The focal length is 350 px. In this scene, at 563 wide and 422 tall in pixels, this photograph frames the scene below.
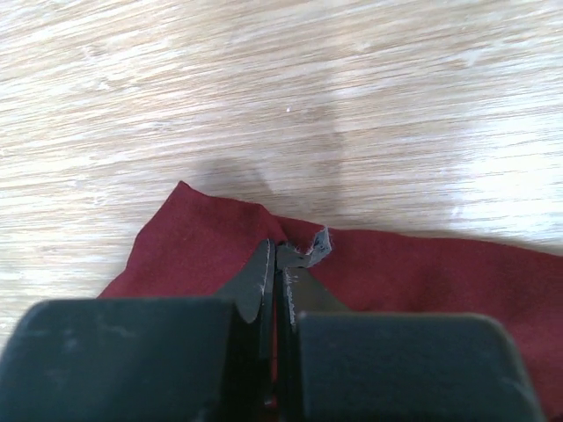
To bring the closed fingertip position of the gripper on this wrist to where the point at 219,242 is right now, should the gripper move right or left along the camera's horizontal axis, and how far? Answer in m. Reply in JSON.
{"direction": "left", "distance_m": 0.026}

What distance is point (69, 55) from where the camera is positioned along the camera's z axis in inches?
6.64

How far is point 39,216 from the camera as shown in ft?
0.67

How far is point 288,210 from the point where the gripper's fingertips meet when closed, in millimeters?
21

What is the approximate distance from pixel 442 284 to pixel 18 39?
0.23 meters

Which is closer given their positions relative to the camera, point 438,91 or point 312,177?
point 438,91

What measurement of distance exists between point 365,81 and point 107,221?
153 millimetres

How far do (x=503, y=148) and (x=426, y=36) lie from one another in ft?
0.17

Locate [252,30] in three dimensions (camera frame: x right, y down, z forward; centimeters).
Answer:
(-1.3, -7.4, 14.1)

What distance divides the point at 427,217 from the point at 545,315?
56 mm

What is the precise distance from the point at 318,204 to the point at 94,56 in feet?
0.42

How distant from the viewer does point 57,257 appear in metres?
0.21

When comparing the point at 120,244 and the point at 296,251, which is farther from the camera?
the point at 120,244

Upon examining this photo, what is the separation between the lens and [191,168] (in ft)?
0.55

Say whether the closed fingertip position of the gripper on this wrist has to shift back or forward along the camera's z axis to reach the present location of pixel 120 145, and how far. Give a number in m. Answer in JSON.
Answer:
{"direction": "forward", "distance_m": 0.025}

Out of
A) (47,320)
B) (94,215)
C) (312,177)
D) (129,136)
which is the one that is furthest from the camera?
(94,215)

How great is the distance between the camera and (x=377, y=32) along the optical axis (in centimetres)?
12.8

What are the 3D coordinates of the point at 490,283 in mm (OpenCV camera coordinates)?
(81, 29, 134)

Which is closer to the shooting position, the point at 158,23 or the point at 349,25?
the point at 349,25

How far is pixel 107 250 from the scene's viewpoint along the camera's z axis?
197mm

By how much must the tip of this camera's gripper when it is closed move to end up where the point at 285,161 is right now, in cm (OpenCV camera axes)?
(0.4, -4.0, 0.3)

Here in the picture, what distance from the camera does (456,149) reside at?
0.433 ft

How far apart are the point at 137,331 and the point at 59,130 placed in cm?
19.1

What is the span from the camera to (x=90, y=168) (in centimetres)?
18.4

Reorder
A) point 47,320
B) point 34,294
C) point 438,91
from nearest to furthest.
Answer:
1. point 47,320
2. point 438,91
3. point 34,294

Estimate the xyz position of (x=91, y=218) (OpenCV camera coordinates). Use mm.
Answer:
(-109, 4, 194)

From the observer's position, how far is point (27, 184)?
20.0 centimetres
